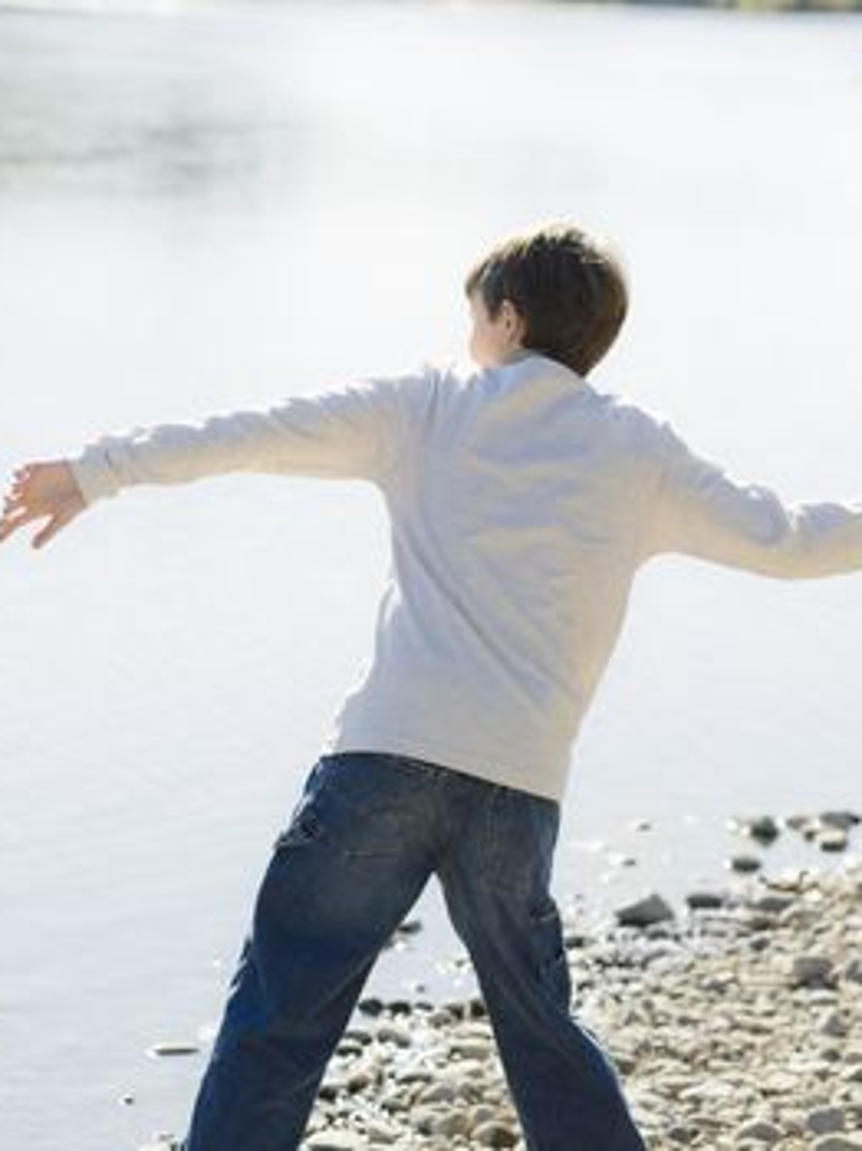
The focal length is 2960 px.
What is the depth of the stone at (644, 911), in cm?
916.4
